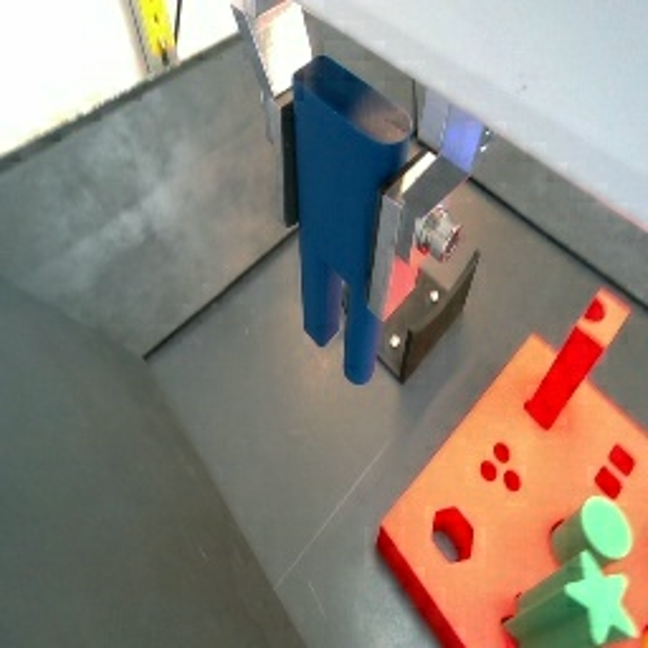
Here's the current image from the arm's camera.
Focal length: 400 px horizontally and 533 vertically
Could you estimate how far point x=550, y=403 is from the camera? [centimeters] 34.8 centimeters from the camera.
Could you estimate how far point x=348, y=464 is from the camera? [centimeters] 40.8 centimeters from the camera.
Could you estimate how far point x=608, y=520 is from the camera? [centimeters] 27.9 centimeters from the camera.
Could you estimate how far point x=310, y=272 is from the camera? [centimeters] 16.2 centimeters from the camera.
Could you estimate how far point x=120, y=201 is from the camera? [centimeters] 45.8 centimeters from the camera.
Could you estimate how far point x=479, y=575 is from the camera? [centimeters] 31.0 centimeters from the camera.
